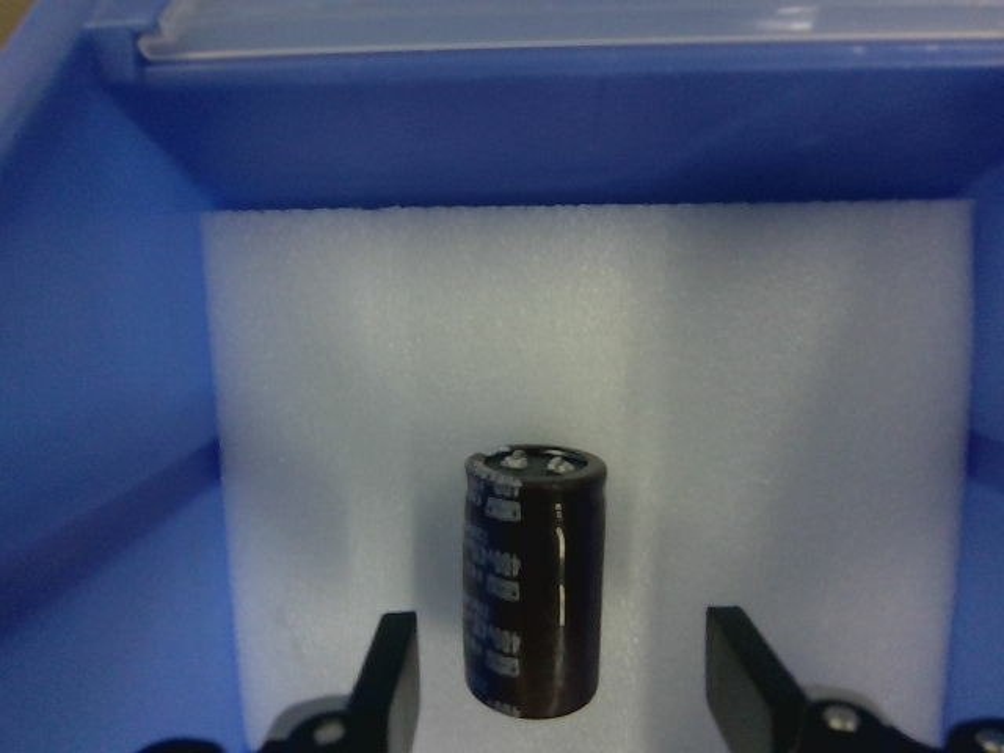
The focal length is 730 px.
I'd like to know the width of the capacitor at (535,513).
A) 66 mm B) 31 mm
B
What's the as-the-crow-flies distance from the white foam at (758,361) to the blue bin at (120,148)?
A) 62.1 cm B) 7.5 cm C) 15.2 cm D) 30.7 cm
C
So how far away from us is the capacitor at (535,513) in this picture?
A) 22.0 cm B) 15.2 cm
B
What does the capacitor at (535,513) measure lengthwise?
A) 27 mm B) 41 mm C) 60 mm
C
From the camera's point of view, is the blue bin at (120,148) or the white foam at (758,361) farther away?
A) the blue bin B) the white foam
B
